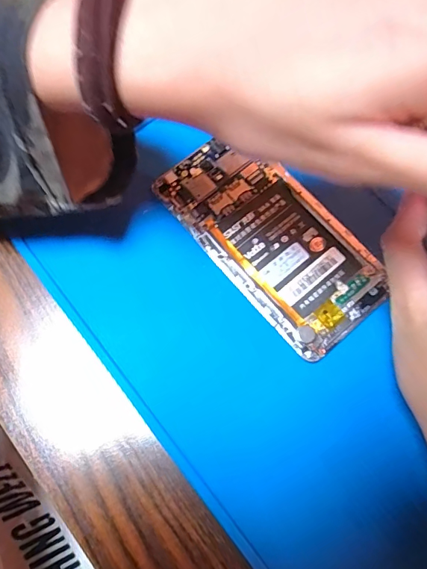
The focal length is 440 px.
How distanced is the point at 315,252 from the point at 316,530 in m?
0.145

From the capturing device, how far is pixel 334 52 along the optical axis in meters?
0.123

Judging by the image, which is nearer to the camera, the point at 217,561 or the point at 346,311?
the point at 217,561

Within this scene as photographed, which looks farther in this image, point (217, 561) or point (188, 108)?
point (217, 561)

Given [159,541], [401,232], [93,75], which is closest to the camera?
[93,75]

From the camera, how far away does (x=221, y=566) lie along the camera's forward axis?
213mm

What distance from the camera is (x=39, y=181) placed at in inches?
7.74

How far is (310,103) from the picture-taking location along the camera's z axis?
128 mm

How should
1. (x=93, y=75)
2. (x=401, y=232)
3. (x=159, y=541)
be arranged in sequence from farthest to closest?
1. (x=159, y=541)
2. (x=401, y=232)
3. (x=93, y=75)

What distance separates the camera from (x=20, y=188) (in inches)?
7.94

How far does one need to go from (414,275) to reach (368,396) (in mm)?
73

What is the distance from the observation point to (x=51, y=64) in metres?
0.152

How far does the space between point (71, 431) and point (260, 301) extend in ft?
0.407

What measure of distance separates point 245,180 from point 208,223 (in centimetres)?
3.6

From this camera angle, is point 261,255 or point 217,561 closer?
point 217,561

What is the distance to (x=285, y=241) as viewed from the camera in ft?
0.840

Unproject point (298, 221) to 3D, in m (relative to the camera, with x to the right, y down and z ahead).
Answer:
(0.050, -0.037, 0.259)

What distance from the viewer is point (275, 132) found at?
5.48 inches

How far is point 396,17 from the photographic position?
120 millimetres

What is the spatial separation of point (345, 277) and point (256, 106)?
138mm

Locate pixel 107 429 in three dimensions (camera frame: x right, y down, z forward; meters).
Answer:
(-0.057, 0.078, 0.236)

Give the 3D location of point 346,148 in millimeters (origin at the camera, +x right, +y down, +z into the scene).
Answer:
(40, -41, 132)

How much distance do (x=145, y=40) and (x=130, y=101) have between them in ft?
0.063
